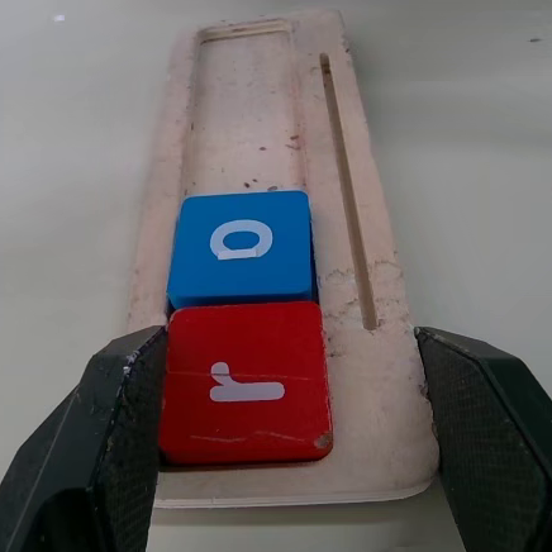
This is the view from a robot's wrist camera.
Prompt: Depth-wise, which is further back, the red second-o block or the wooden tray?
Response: wooden tray

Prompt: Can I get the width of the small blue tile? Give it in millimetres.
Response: 32

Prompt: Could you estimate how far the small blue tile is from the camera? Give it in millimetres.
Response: 116

